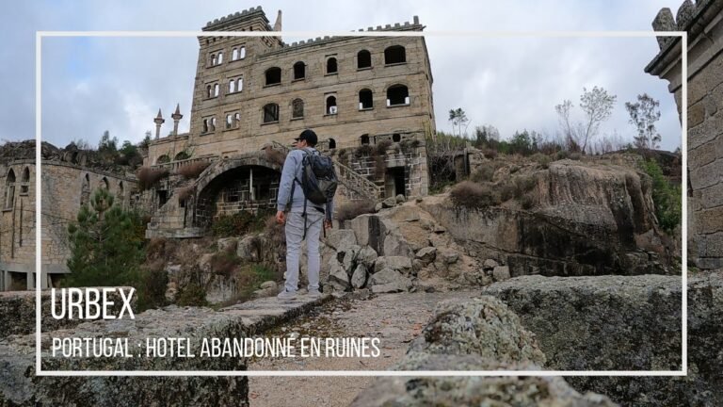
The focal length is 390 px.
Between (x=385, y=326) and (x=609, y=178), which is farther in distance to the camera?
(x=609, y=178)

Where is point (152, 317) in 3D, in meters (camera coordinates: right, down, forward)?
(-0.87, 0.48, 1.60)

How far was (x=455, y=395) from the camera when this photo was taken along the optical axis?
57cm

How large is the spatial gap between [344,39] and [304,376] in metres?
21.9

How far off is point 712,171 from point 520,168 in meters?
8.35

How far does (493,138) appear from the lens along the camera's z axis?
63.4 ft

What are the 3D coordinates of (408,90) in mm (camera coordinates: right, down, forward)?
(2583, -6236, 21375)

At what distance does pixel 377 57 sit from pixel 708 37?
1982 cm

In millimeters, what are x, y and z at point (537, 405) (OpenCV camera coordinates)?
(240, 276, 527)

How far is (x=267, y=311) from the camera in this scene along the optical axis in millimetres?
2967

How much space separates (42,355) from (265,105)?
2406 centimetres

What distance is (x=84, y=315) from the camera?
7.23 feet

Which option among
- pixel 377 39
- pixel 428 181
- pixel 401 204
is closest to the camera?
pixel 401 204

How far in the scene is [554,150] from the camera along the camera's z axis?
49.9 feet

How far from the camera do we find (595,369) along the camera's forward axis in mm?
1602

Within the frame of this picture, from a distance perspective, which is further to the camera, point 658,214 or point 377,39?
point 377,39

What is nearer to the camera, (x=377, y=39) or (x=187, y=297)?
(x=187, y=297)

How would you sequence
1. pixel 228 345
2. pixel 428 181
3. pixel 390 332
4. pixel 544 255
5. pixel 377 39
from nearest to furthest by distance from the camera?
pixel 228 345
pixel 390 332
pixel 544 255
pixel 428 181
pixel 377 39

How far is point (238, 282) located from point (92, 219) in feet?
11.9

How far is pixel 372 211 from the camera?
31.7 ft

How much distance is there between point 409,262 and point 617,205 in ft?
15.9

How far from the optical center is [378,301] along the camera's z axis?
201 inches

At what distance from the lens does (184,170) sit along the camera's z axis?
17188 millimetres
